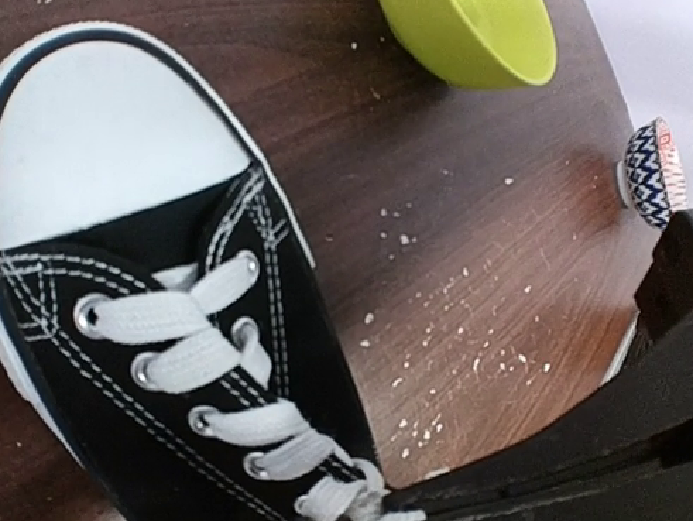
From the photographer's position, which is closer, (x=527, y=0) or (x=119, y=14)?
(x=119, y=14)

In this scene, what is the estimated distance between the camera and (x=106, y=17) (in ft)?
0.43

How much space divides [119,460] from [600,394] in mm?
102

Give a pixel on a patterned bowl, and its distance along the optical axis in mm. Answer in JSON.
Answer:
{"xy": [654, 174], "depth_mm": 363}

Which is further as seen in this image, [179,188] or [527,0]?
[527,0]

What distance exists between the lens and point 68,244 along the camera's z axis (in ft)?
0.28

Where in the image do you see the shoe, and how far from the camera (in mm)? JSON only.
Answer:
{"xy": [155, 407], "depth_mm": 96}

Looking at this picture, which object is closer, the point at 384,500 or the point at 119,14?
the point at 384,500

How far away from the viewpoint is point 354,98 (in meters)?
0.20

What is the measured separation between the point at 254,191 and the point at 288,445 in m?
0.07

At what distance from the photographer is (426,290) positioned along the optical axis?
21.0cm

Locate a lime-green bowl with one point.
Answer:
(469,9)

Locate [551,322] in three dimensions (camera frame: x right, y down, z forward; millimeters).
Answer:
(132, 38, 285)

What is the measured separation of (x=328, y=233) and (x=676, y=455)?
5.42 inches

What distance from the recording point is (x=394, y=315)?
7.68 inches

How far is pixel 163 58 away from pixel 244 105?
0.06 meters

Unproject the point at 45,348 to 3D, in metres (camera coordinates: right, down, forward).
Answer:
(-0.063, 0.018, 0.085)

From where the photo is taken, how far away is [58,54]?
0.285 feet

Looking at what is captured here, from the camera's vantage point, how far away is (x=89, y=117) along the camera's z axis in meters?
0.09

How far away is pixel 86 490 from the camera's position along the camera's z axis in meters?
0.11
